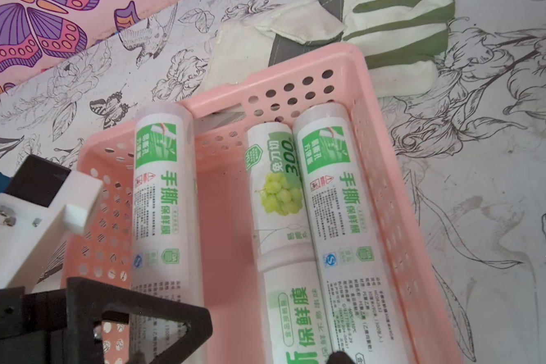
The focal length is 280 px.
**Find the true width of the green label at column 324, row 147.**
roughly 0.03 m

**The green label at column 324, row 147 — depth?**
roughly 0.21 m

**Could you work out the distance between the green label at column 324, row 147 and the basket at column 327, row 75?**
roughly 0.05 m

